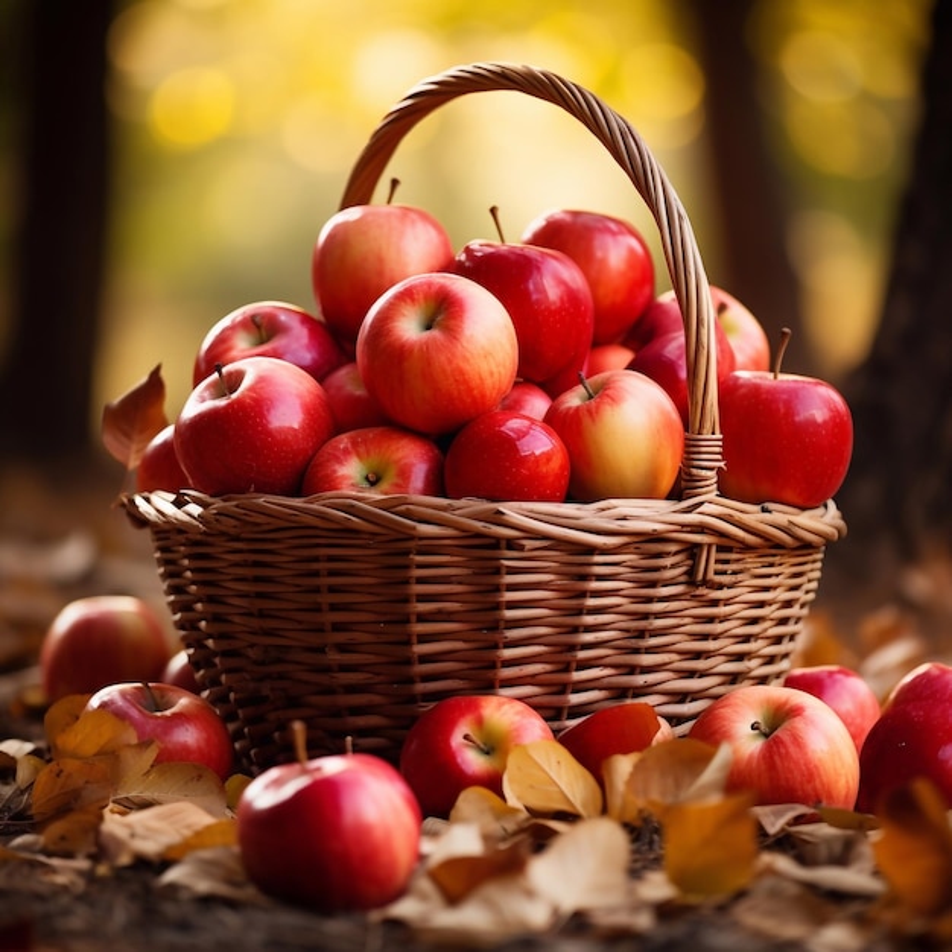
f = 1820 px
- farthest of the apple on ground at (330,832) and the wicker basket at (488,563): The wicker basket
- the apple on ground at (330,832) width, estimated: 0.076 m
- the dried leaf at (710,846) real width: 0.041 m
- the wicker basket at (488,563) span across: 0.324 m
